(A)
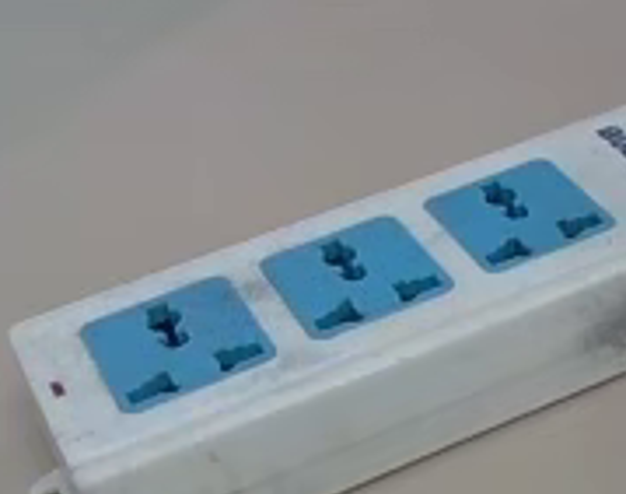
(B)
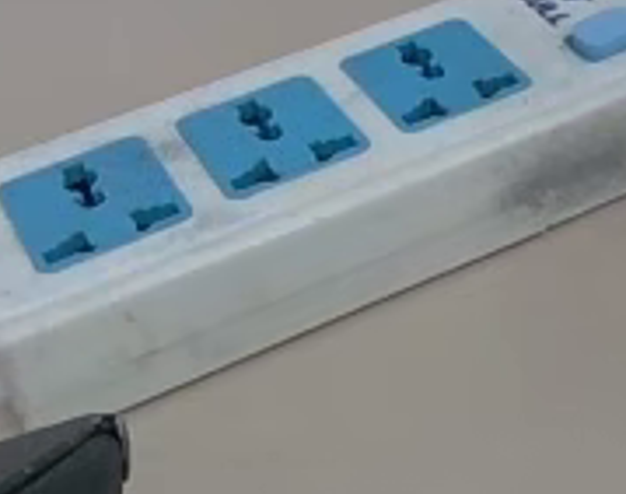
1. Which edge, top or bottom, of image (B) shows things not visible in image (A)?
bottom
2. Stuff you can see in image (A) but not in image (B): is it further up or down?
up
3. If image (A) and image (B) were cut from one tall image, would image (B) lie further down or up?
down
